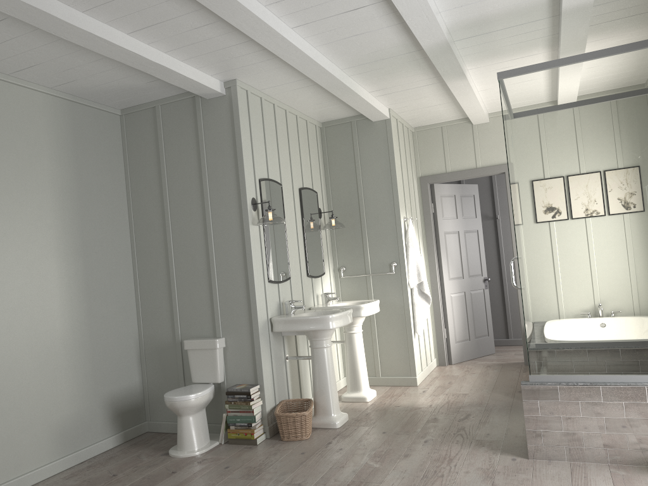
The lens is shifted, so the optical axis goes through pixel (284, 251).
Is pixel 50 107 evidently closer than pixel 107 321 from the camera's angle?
Yes

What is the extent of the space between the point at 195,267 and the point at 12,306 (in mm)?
1384

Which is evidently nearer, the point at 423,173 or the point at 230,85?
the point at 230,85

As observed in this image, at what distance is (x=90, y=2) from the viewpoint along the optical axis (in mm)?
2966

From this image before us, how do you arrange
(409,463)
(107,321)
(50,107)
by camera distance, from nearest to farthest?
1. (409,463)
2. (50,107)
3. (107,321)

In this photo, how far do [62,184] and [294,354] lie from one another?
7.62 ft

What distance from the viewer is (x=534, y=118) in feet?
11.0

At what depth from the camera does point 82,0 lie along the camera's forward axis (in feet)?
9.64

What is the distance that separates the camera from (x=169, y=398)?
13.2 ft

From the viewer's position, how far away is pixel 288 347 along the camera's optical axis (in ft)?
15.6

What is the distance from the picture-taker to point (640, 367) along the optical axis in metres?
3.15

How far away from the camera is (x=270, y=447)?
4.06m

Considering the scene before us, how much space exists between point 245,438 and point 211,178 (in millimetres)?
2021

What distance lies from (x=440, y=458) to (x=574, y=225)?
164 cm

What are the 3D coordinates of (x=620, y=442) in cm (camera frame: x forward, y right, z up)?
(316, 189, -108)

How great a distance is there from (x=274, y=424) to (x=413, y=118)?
363cm

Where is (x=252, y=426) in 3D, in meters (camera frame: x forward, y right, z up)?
(4.12, -0.24, -1.29)

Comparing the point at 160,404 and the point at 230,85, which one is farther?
the point at 160,404

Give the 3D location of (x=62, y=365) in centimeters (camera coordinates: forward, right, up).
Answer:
(405, -161, -82)

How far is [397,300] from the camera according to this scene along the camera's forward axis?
5.62 metres

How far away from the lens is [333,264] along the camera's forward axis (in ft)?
19.3

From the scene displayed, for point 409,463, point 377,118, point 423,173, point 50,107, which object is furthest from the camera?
point 423,173

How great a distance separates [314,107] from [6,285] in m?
3.13
